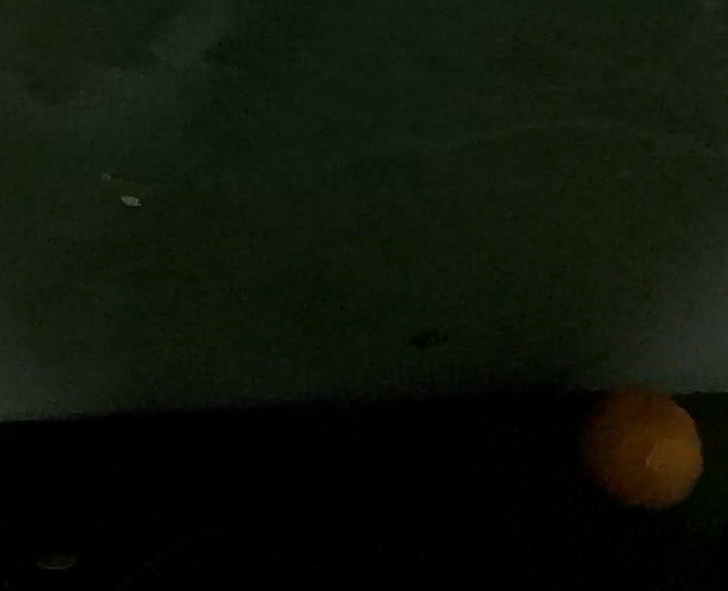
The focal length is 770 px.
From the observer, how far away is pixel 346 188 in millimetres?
146

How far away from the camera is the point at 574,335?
0.171 metres

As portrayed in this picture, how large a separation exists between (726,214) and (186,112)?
106mm

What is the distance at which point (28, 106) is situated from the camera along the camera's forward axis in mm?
133

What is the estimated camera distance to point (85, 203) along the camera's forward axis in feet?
0.496

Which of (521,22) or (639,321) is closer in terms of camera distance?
(521,22)

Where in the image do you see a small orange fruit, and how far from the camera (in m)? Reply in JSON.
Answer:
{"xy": [643, 448], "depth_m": 0.149}

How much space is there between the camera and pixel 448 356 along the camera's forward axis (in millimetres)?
179

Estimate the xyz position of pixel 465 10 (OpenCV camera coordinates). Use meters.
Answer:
(0.015, -0.046, 0.117)

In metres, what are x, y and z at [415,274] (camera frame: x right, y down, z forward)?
(0.011, -0.004, 0.161)

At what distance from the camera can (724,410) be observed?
17.5 centimetres

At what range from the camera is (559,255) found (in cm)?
15.5

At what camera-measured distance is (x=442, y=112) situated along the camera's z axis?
132mm

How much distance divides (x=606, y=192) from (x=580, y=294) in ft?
0.093

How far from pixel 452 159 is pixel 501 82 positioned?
0.060 feet

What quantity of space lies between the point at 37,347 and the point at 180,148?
0.255ft

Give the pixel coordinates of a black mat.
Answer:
[258, 503]

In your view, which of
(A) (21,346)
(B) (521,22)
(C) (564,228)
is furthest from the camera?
(A) (21,346)
